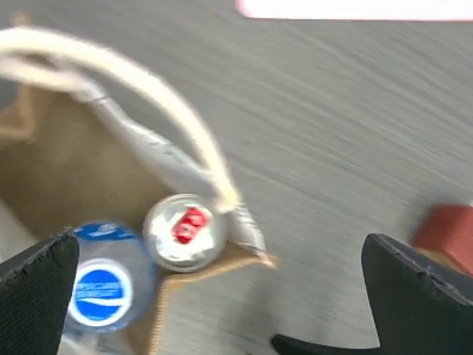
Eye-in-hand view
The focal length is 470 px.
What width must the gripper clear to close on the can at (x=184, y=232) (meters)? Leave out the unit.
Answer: 0.053
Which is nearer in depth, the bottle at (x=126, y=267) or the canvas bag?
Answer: bottle
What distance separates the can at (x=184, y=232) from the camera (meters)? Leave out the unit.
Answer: 0.310
